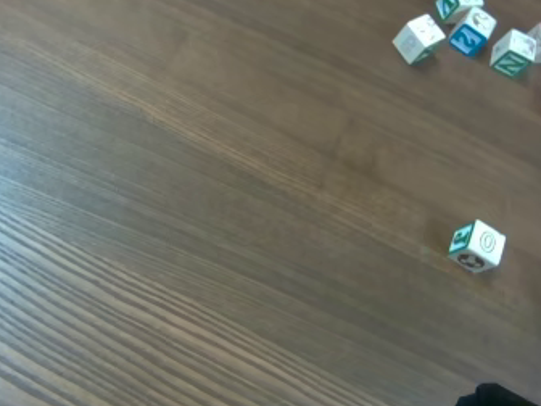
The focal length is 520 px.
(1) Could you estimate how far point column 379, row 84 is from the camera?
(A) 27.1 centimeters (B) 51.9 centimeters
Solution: (B) 51.9 centimeters
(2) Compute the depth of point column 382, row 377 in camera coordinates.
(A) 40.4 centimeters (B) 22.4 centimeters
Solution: (A) 40.4 centimeters
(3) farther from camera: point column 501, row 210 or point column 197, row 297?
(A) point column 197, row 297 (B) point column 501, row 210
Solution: (B) point column 501, row 210
